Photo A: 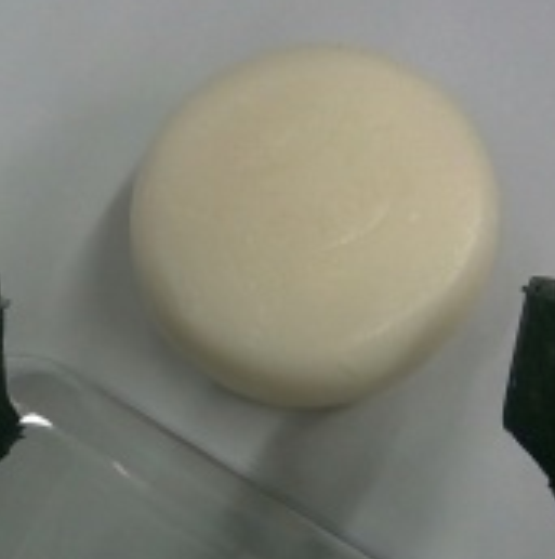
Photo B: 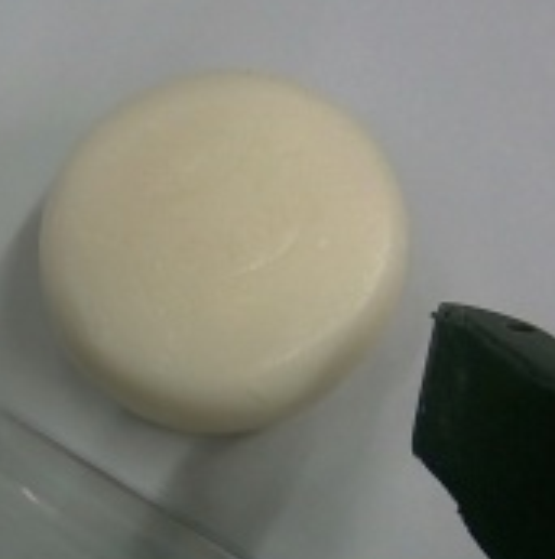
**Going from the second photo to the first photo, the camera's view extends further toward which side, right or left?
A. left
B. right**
A.

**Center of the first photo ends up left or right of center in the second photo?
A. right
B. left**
B.

